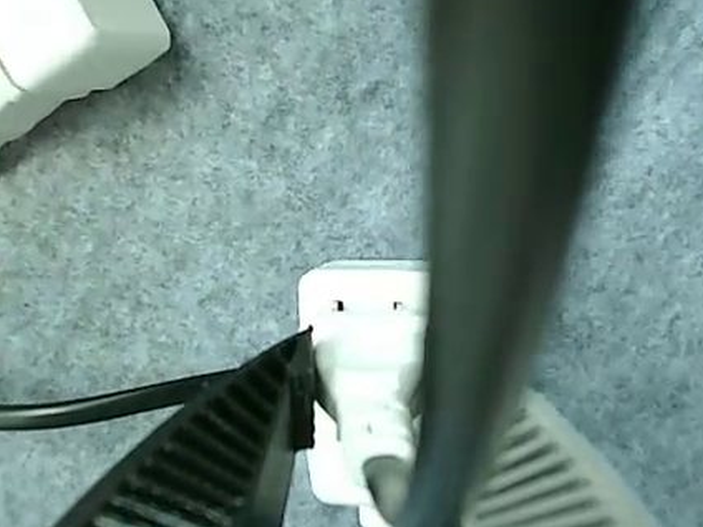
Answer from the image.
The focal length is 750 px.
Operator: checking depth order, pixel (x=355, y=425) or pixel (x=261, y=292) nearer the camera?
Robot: pixel (x=355, y=425)
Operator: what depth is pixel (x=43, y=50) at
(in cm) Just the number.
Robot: 12.8
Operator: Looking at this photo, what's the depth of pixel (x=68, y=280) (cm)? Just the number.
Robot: 16.5
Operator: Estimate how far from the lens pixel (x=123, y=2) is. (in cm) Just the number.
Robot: 13.4
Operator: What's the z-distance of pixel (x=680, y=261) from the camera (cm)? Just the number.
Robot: 14.4
